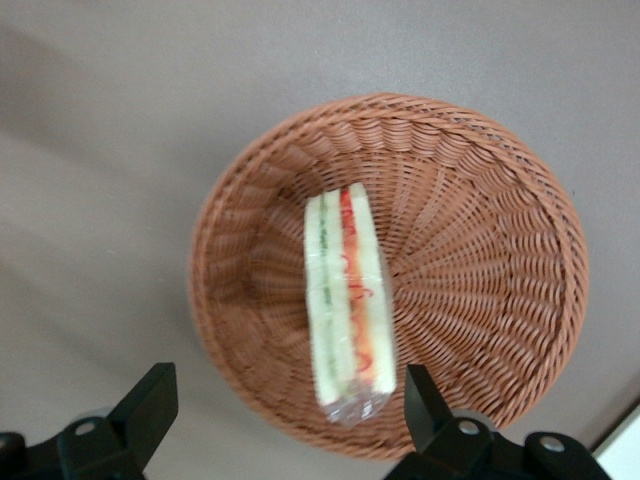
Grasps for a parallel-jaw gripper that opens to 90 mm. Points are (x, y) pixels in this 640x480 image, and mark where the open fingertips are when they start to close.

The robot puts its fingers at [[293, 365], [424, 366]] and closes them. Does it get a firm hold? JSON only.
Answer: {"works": true}

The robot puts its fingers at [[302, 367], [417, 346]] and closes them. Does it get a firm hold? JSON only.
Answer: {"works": true}

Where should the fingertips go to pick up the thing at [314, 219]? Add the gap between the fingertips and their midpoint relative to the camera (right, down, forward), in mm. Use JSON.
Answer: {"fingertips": [[294, 350], [415, 320]], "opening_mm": 81, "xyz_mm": [20, 58, 248]}

